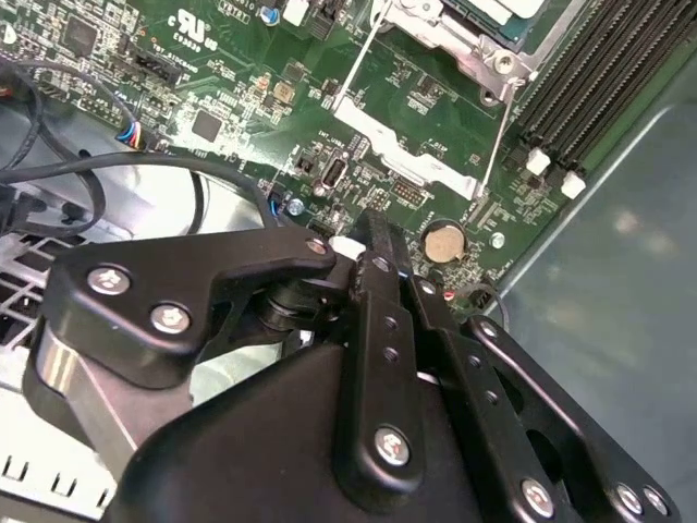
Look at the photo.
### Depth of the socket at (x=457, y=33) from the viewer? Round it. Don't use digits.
Seventeen centimetres

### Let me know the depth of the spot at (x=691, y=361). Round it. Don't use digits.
Twenty-three centimetres

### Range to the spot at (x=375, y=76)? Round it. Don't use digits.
Eighteen centimetres

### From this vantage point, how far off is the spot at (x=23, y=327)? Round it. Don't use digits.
Sixteen centimetres

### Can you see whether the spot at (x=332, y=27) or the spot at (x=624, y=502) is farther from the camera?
The spot at (x=332, y=27)

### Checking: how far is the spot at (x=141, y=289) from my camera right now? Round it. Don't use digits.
Seven centimetres

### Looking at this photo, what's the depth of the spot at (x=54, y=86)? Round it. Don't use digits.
Eighteen centimetres

